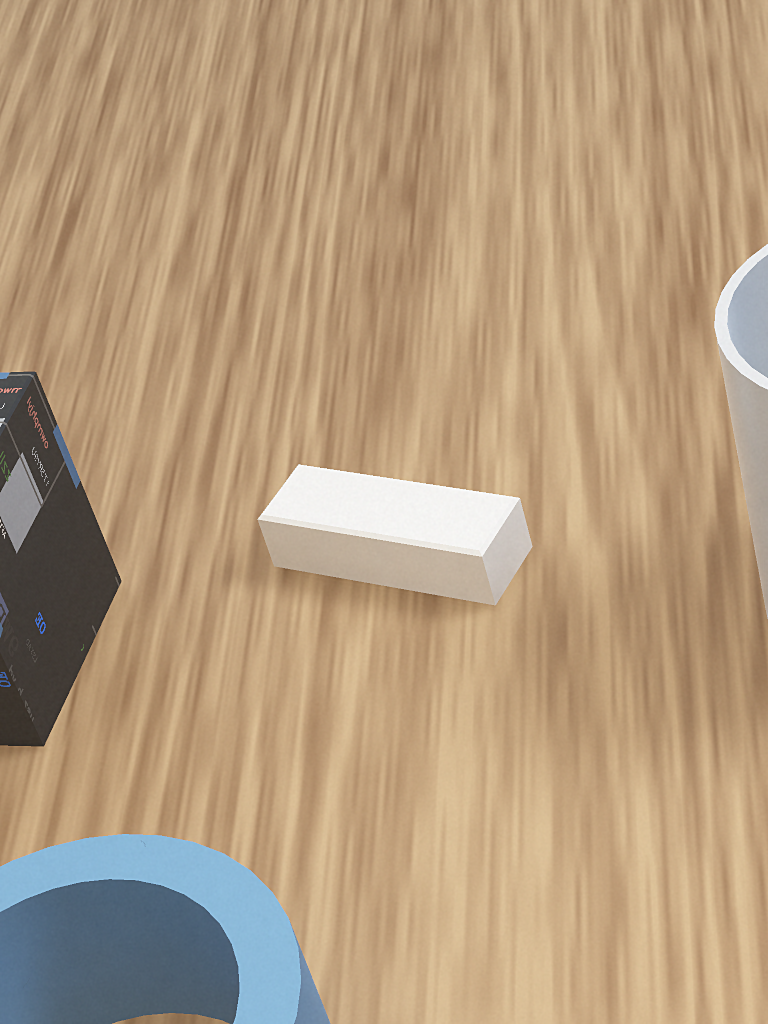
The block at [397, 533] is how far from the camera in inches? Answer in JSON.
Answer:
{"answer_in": 25.1}
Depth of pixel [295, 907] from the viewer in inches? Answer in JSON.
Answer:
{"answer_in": 22.5}
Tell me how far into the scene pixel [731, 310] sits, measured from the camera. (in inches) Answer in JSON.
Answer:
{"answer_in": 22.1}
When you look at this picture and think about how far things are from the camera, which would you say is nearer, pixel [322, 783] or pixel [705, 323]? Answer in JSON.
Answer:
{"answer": "pixel [322, 783]"}
